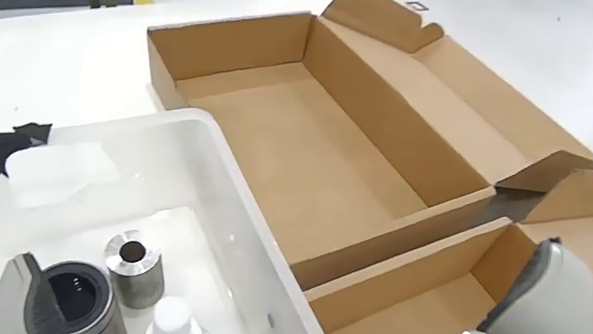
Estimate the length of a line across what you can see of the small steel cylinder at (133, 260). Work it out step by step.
Actual size ≈ 6.0 cm
Edges: (129, 231), (140, 310)
Size in the image = √((140 - 129)² + (310 - 231)²) = 80 px
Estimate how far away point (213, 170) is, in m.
0.319
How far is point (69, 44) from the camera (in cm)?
51.9
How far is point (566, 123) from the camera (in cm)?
171.4
